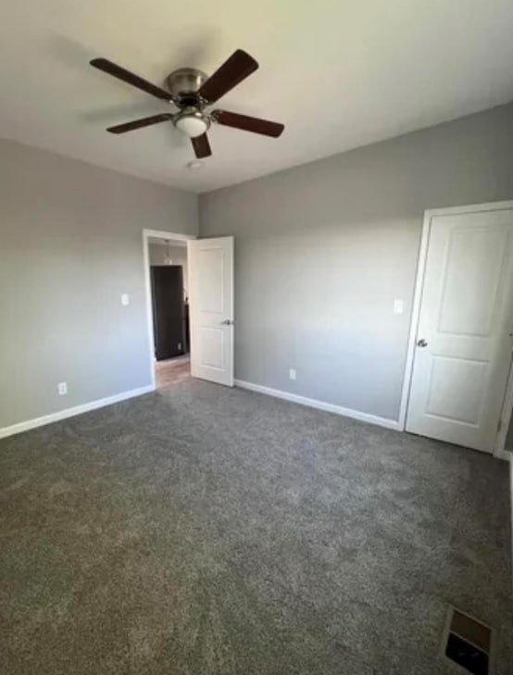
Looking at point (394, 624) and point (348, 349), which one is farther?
point (348, 349)

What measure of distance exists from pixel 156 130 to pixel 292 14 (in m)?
1.43

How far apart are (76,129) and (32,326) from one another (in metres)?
1.78

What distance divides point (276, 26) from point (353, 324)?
7.89 ft

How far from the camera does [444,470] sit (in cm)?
258

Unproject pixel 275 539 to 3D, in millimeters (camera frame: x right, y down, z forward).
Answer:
(107, 1160, 1859)

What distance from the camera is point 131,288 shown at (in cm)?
393

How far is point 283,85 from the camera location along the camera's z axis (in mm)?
2174

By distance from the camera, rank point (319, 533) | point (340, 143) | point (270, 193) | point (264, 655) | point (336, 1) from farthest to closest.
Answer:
point (270, 193)
point (340, 143)
point (319, 533)
point (336, 1)
point (264, 655)

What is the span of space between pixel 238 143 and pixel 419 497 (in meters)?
3.18

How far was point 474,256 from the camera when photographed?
2722 mm

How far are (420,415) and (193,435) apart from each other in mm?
2141

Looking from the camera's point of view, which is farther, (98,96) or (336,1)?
(98,96)

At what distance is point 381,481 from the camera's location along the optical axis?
2.43 meters

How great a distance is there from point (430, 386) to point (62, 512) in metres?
3.07

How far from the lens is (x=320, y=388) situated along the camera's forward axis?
3757 mm

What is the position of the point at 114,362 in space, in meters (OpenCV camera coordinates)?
(-1.69, 0.30, 3.84)

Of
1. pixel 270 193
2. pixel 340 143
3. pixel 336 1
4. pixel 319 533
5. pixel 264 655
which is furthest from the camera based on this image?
pixel 270 193

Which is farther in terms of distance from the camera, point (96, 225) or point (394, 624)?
point (96, 225)

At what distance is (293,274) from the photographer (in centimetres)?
381

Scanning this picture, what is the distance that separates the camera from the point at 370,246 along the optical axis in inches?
127

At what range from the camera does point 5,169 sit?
2832 mm

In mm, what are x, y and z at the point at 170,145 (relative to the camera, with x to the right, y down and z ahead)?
(-772, -1711, 2997)
